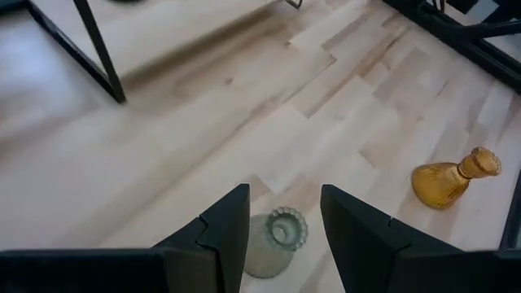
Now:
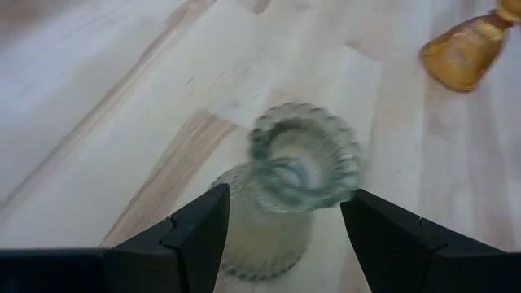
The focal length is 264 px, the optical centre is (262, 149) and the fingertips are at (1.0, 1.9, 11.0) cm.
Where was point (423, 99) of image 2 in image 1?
[400, 203]
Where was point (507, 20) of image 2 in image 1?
[463, 175]
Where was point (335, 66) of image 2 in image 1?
[345, 166]
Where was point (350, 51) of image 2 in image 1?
[360, 158]
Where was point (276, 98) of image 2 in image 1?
[300, 178]
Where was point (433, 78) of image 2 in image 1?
[414, 193]
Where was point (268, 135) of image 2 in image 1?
[275, 218]
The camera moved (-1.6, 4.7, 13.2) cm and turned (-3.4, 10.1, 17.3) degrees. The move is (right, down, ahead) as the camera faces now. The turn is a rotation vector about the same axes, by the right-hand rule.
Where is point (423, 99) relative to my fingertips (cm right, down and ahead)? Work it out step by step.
In image 1: (400, 203)
Lens distortion: small
Without the rotation = (400, 203) rotated by (3.4, -10.1, -17.3) degrees = (352, 150)
Parallax in x = 352 - 423 = -71 px
Pixels from centre = 352 - 262 = 90 px
Depth = (focal length * move right - pixels from centre * move ahead) / parallax = (264 * (-1.6) - 90 * 13.2) / (-71) = (-422.4 - 1188) / (-71) = -1610.4 / (-71) = 22.7 cm
Right of the camera: about 14.0 cm
Down from the camera: about -4.3 cm
From the fingertips = (right, down, depth) - fingertips = (14.0, -4.3, 22.7) - (1.0, 1.9, 11.0) = (13.0, -6.2, 11.7) cm
If I closed now, would that point be between the fingertips? no
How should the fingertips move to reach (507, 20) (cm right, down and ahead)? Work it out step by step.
In image 1: (463, 175)
Lens distortion: small
Without the rotation = (463, 175) rotated by (3.4, -10.1, -17.3) degrees = (395, 110)
Parallax in x = 395 - 507 = -112 px
Pixels from centre = 395 - 262 = 133 px
Depth = (focal length * move right - pixels from centre * move ahead) / parallax = (264 * (-1.6) - 133 * 13.2) / (-112) = (-422.4 - 1755.6) / (-112) = -2178 / (-112) = 19.4 cm
Right of the camera: about 18.2 cm
Down from the camera: about -9.6 cm
From the fingertips = (right, down, depth) - fingertips = (18.2, -9.6, 19.4) - (1.0, 1.9, 11.0) = (17.2, -11.5, 8.4) cm
If I closed now, would that point be between the fingertips? no
